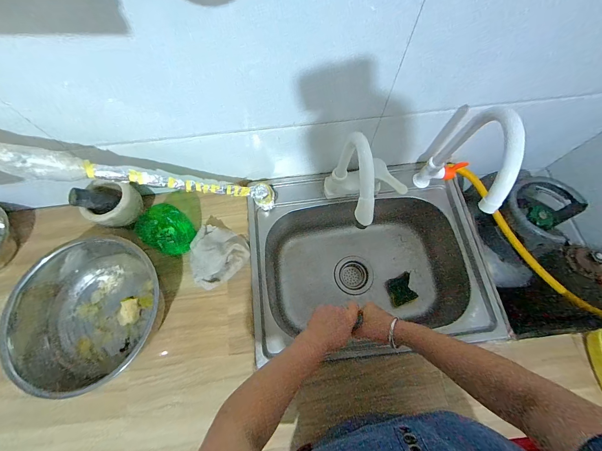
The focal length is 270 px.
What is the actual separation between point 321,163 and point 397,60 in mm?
277

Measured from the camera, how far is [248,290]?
60.4 cm

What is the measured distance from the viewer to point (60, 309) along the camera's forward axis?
0.575 m

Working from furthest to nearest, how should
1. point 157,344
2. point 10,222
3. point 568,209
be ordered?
point 568,209 > point 10,222 > point 157,344

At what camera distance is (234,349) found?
0.565 meters

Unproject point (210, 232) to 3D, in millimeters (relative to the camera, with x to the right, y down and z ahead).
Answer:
(-207, 15, 609)

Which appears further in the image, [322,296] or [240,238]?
[322,296]

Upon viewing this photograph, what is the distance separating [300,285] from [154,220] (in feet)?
1.396

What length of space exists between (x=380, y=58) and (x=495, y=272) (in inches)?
28.04

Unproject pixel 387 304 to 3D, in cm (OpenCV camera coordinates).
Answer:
(24.7, 22.6, 76.2)

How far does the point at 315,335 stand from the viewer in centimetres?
43.9

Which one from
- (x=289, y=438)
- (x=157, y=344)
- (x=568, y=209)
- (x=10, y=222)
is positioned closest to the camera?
(x=289, y=438)

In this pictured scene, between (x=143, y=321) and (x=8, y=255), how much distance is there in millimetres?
393

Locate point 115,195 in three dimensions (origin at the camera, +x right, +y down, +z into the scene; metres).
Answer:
(-0.426, -0.068, 0.610)

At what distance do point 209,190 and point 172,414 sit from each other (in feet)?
1.510

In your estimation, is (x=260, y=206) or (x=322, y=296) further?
(x=322, y=296)

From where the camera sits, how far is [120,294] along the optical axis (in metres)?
0.607

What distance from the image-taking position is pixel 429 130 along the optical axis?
0.617m

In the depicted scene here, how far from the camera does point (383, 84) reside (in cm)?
45.0

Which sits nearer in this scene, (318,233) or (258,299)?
(258,299)

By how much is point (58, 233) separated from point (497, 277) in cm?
125.3

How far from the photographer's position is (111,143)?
20.64 inches

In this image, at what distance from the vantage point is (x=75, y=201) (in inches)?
21.39
